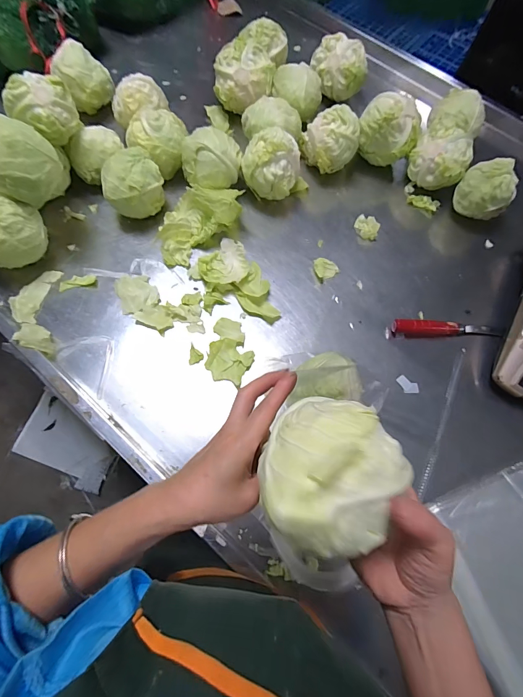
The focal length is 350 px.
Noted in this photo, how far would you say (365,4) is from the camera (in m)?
2.00

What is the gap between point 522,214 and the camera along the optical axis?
0.88m

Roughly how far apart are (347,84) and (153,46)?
0.52 m

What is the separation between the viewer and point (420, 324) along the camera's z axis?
1.994ft

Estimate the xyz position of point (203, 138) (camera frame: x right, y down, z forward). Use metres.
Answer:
(-0.105, -0.382, 0.631)

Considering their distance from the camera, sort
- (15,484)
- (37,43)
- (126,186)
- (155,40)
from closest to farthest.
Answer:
1. (126,186)
2. (37,43)
3. (155,40)
4. (15,484)

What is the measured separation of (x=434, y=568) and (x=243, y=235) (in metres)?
0.63

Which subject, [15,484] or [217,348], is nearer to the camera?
[217,348]

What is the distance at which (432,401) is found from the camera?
58.4 cm

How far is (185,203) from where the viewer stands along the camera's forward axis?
0.67 metres

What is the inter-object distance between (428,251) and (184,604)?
72.4cm

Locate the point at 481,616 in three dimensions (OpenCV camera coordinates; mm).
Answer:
(302, 368, 478)

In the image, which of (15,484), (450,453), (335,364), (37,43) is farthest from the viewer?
(15,484)

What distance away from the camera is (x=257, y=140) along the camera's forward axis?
646 millimetres

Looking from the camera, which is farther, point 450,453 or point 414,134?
point 414,134

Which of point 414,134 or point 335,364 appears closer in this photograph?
point 335,364

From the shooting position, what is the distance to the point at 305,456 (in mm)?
233

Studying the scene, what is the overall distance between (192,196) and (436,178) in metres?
0.48

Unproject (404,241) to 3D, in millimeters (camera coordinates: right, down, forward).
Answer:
(297, -221, 722)

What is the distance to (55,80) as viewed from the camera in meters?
0.60

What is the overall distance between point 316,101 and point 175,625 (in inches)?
35.24

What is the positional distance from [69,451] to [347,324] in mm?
1189

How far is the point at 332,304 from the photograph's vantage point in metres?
0.64
